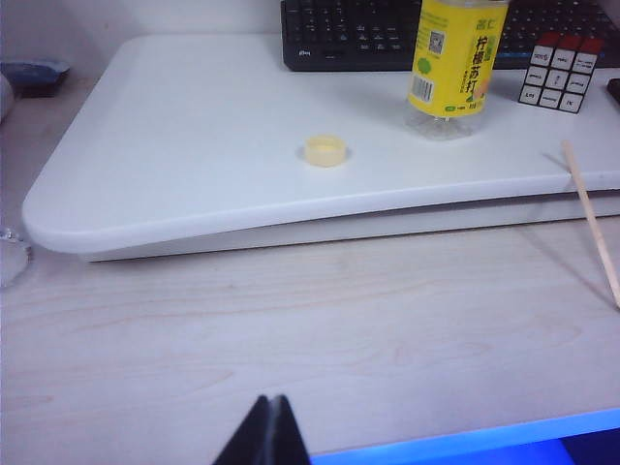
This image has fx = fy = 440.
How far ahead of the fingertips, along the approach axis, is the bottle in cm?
approximately 20.9 centimetres
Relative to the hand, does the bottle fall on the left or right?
right
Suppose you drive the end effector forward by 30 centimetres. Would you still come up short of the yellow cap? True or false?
false
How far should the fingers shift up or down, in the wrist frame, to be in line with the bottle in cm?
13.9 centimetres up
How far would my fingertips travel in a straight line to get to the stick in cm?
approximately 26.3 centimetres
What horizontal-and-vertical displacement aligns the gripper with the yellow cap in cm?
1.9 centimetres right; 8.1 centimetres up
